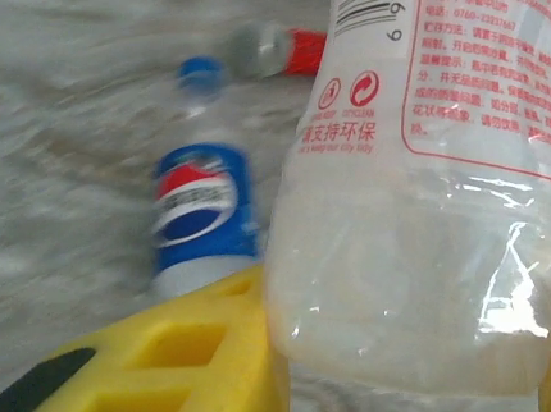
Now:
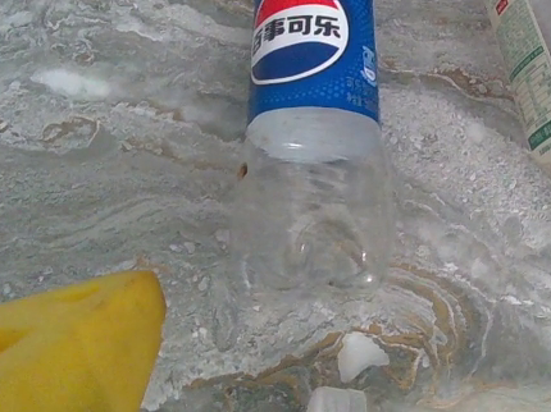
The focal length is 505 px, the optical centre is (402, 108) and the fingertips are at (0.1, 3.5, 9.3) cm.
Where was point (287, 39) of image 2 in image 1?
[182, 208]
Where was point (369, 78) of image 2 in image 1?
[247, 230]
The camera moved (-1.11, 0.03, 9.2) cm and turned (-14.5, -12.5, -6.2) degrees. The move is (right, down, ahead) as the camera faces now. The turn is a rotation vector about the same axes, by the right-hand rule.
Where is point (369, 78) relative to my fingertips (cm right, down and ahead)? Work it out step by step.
In image 1: (247, 230)
Lens distortion: small
With the camera's turn undone = (247, 230) rotated by (14.5, 12.5, 6.2) degrees = (360, 87)
Disparity in x = 360 − 369 = -9 px, too small to triangulate
Depth ≈ 21.4 cm
Right of the camera = (x − centre x) × depth ÷ focal length = (369 − 402) × 21.4 ÷ 505 = -1.4 cm
Down from the camera = (y − centre y) × depth ÷ focal length = (78 − 108) × 21.4 ÷ 505 = -1.3 cm
From the fingertips = (right, down, depth) − fingertips = (-1.4, -1.3, 21.4) − (0.1, 3.5, 9.3) = (-1.5, -4.8, 12.1) cm
Between the fingers? no
